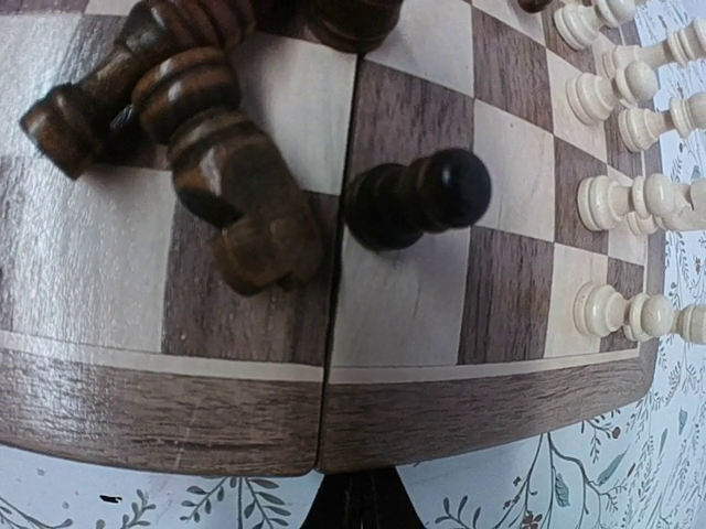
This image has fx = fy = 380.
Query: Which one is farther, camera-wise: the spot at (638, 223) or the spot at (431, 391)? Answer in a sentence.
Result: The spot at (638, 223) lies farther out.
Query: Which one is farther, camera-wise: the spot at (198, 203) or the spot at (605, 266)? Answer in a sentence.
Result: The spot at (605, 266) lies farther out.
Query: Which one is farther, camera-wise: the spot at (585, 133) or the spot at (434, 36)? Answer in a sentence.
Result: The spot at (585, 133) lies farther out.
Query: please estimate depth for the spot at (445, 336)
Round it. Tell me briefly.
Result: About 0.08 m from the camera.
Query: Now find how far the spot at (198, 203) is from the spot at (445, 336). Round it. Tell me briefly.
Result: Just about 0.06 m.
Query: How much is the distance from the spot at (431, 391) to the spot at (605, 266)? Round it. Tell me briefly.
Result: Close to 0.07 m.
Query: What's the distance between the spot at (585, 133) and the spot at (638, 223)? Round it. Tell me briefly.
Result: Close to 0.04 m.
